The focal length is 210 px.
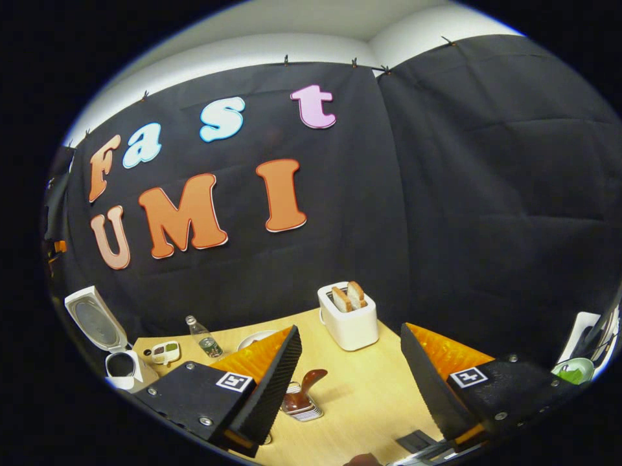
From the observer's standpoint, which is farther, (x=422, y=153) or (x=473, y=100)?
(x=422, y=153)

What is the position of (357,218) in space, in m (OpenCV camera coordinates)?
(0.193, -0.069, 0.843)

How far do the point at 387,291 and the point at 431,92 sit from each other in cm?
102.6

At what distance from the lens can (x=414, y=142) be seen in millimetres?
697

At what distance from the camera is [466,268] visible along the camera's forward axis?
0.559m

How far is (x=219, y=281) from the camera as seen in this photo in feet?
2.473

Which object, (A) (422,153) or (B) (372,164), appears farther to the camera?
(B) (372,164)

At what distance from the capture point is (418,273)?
80.9 centimetres

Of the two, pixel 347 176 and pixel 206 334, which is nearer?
pixel 206 334

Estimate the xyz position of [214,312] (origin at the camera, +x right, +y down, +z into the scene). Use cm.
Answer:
(-42.7, 37.1, 75.8)

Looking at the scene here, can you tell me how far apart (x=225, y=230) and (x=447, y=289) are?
35.12 inches

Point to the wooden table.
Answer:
(357, 395)

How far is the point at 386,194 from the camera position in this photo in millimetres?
853

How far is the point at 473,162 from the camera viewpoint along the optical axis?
465 mm

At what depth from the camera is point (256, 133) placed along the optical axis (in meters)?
0.720

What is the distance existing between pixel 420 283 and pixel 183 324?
43.78 inches

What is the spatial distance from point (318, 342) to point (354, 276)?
0.397 meters

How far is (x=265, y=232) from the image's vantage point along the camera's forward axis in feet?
2.556
